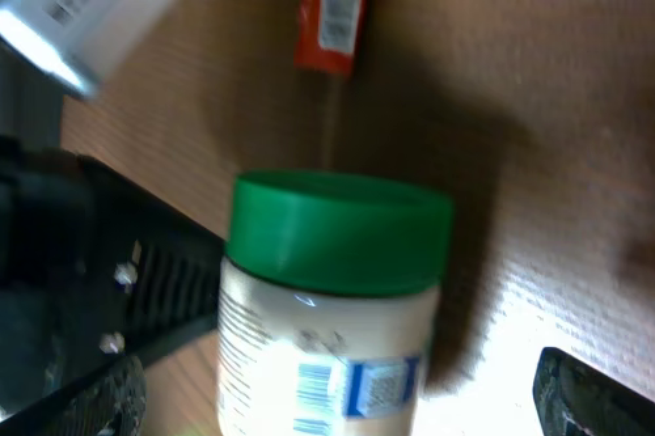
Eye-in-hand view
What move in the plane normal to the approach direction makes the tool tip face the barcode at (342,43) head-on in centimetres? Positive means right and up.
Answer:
[0.3, 7.0]
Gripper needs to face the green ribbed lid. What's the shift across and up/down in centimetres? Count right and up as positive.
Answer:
[0.2, 2.7]
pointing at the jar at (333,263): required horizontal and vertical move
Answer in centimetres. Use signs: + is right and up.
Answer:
[0.0, 2.0]
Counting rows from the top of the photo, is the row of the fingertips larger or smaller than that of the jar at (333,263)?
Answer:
larger
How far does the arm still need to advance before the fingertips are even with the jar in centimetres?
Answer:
2.2
